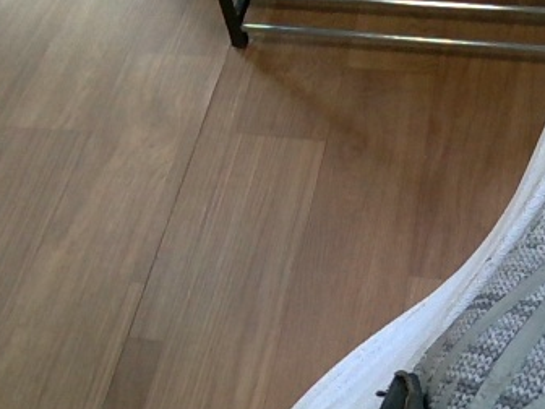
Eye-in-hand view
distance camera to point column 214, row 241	67.7 cm
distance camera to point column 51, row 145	78.8 cm
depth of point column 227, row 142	74.3 cm
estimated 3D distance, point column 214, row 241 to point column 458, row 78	33.3 cm
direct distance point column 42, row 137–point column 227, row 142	22.0 cm
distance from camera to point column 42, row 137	79.7 cm
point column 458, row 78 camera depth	73.7 cm
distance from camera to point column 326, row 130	72.6 cm
